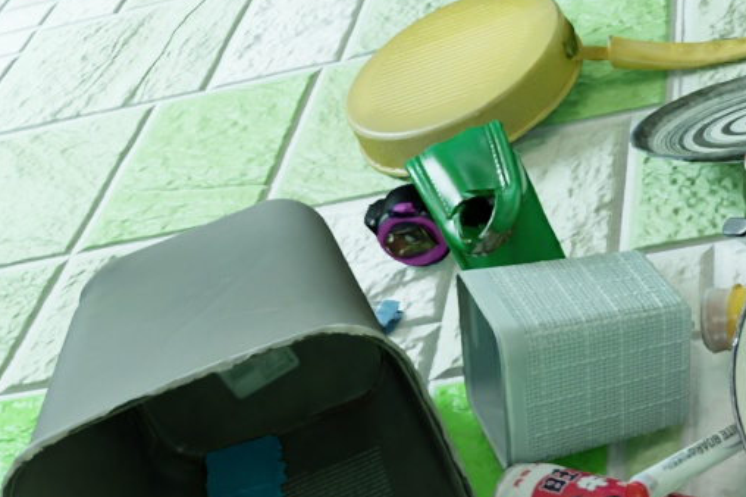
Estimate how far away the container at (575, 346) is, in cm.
74.8
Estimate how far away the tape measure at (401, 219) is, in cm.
93.1
